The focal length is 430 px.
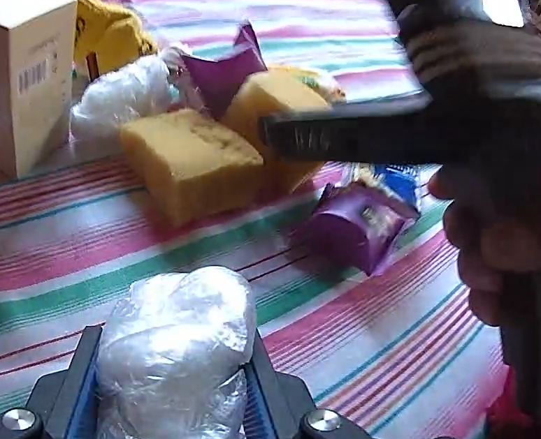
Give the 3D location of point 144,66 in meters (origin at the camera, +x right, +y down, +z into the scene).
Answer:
(-0.077, -0.098, 0.252)

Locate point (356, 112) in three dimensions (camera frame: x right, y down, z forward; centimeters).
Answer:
(3.1, -3.6, 14.5)

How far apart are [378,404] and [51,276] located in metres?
0.175

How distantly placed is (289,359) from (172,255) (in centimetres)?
7.9

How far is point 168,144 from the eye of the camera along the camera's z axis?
22.3 cm

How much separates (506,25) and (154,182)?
0.184m

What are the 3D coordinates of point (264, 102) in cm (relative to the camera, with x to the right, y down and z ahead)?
(-0.2, -6.5, 23.6)

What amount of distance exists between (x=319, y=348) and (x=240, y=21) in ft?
1.132

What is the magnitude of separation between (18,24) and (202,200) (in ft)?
0.420

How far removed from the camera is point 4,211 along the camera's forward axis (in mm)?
196

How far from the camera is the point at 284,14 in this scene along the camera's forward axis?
0.467m

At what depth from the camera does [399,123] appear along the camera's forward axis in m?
0.134

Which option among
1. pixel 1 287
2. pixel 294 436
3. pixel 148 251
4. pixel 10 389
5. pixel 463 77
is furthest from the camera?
pixel 148 251

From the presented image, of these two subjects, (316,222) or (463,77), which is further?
(316,222)

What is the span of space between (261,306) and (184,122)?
11.6 cm

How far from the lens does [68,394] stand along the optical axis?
77 mm

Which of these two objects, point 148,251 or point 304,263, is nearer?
point 148,251

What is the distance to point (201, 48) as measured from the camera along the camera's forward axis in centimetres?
36.0

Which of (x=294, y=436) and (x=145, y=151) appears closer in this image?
(x=294, y=436)

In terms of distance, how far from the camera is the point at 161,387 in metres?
0.088

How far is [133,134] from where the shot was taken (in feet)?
0.737

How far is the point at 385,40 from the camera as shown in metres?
0.519

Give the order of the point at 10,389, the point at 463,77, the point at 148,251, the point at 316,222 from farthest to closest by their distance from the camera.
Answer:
1. the point at 316,222
2. the point at 148,251
3. the point at 10,389
4. the point at 463,77
